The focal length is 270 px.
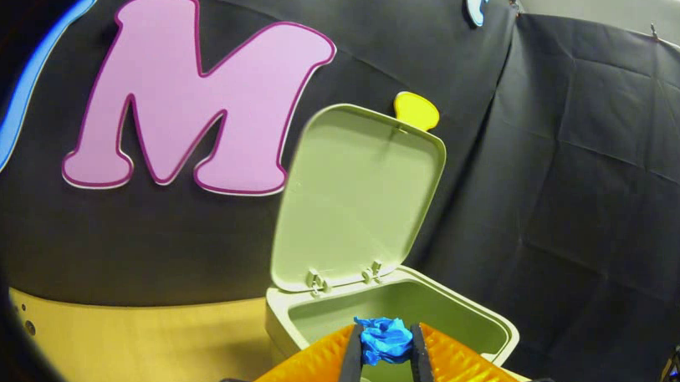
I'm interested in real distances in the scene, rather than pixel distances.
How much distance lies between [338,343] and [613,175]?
99.1 cm

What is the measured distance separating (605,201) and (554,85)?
0.485 m

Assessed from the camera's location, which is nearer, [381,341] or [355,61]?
[381,341]

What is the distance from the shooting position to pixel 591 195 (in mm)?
582

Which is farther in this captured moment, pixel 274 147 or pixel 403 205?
pixel 274 147

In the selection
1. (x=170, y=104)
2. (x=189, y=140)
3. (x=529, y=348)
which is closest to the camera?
(x=170, y=104)

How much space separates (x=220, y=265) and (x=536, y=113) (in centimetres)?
99.4

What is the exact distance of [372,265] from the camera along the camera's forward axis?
311 mm

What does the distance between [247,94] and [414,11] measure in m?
0.414

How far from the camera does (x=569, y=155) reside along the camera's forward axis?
1.921ft

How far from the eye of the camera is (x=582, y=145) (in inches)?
22.65

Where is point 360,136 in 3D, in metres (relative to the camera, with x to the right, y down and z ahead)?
(0.017, -0.056, 0.240)

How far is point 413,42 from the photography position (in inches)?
19.15

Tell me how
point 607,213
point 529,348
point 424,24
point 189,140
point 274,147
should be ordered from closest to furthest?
point 189,140 → point 274,147 → point 424,24 → point 607,213 → point 529,348

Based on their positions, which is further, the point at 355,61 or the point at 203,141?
the point at 355,61

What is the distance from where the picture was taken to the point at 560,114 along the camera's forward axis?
60.6cm

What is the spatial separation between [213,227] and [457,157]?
0.672 m

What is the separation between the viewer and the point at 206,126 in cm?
34.3

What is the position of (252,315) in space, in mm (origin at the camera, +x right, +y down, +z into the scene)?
(-205, 303, 511)

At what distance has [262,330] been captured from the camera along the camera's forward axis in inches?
18.53

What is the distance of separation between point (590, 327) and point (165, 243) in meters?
1.288

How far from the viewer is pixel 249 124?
38.0 cm

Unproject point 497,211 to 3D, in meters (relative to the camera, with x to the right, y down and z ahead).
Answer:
(0.464, 0.066, 0.695)
